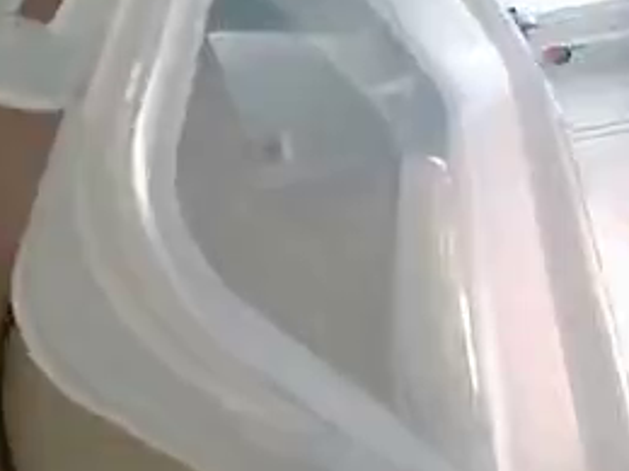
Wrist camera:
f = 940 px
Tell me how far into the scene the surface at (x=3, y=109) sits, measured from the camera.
33 centimeters
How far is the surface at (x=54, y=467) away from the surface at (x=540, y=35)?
691 centimeters
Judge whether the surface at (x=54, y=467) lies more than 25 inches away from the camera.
no
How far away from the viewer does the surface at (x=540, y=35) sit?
681 centimeters
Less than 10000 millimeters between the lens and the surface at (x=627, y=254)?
yes
